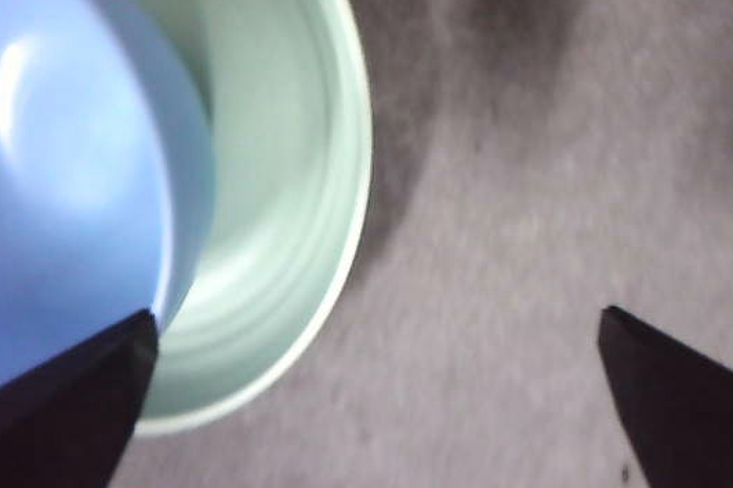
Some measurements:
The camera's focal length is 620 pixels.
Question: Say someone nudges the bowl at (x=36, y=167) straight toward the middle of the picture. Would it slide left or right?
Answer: right

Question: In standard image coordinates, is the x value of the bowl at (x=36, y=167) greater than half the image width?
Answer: no

